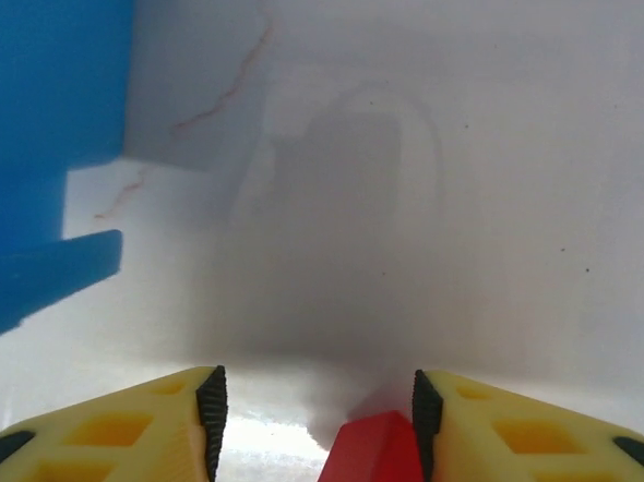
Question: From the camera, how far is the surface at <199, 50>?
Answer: 3.7 in

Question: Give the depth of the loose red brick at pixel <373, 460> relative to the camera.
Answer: 3.5 in

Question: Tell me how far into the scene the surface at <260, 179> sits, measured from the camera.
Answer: 3.9 in

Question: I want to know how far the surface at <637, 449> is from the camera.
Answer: 2.4 in

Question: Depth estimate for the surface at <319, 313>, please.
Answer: 4.1 in

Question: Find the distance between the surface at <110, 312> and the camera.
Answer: 4.1 in

